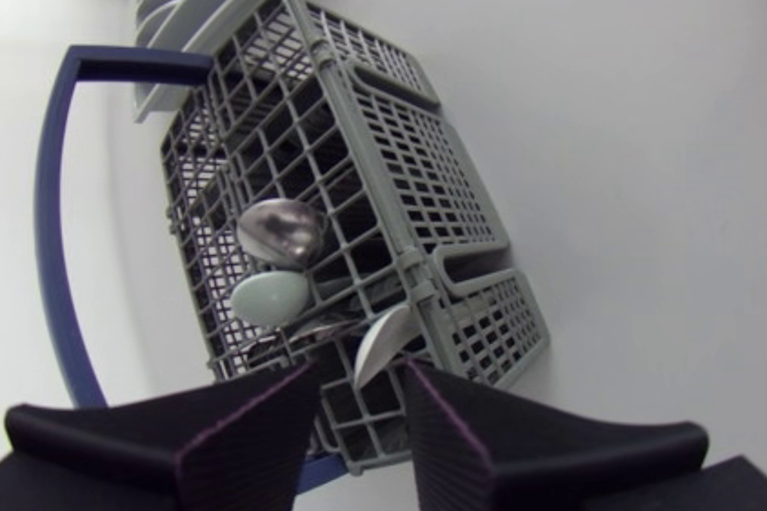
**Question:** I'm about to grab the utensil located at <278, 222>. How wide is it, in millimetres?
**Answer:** 33 millimetres.

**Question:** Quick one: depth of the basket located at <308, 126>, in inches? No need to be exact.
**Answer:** 6 inches.

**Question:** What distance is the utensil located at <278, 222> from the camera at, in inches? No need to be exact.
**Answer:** 6 inches.

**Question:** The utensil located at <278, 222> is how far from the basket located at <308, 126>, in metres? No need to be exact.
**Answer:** 0.04 metres.

